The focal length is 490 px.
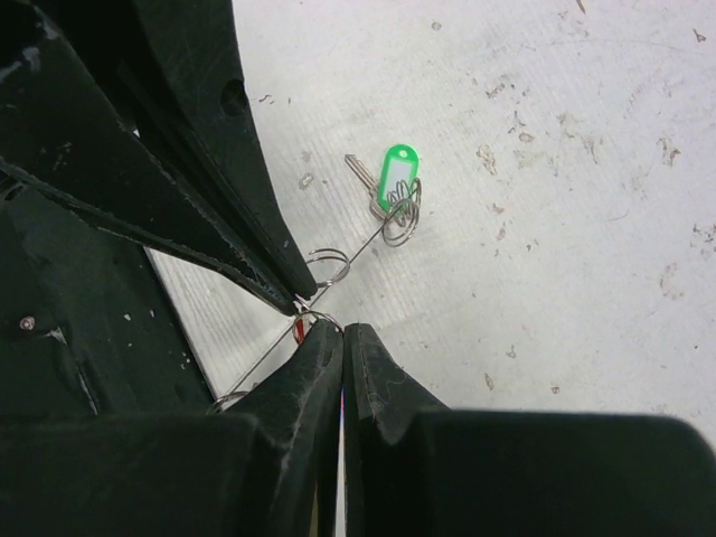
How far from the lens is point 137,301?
0.30m

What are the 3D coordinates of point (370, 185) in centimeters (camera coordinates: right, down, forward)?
(0.8, -5.5, 31.9)

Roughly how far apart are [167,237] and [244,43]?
256 millimetres

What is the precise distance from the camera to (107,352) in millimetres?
292

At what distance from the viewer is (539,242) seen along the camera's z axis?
327 millimetres

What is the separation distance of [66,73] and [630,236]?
35.0cm

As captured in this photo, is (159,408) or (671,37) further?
(671,37)

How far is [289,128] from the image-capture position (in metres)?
0.32

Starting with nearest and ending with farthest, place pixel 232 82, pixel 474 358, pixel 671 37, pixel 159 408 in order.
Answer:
1. pixel 232 82
2. pixel 159 408
3. pixel 474 358
4. pixel 671 37

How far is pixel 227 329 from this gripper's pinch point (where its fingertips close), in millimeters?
171

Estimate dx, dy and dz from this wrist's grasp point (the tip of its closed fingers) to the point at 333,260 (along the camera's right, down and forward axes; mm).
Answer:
(-10, -23, 163)

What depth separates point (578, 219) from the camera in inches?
13.07

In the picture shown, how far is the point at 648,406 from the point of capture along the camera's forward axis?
1.055 feet

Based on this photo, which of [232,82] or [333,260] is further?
[333,260]

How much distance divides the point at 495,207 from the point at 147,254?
0.747 feet

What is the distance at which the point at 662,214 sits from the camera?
339 millimetres

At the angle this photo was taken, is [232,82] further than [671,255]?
No

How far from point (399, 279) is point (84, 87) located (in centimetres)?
25.1

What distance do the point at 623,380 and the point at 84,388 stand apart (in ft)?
1.12

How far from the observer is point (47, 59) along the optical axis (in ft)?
0.23

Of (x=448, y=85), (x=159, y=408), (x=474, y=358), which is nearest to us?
(x=159, y=408)

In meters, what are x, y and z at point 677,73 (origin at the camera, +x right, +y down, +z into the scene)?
(0.233, -0.142, 0.353)

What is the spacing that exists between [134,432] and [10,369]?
0.32m

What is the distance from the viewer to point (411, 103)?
0.33 metres

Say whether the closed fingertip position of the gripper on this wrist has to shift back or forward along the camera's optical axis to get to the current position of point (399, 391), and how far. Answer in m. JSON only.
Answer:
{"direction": "back", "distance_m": 0.062}

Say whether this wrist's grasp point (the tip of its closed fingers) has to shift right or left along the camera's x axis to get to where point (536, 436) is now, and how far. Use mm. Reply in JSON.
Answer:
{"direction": "right", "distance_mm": 17}

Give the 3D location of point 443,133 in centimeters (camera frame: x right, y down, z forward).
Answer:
(5.8, -9.1, 33.0)
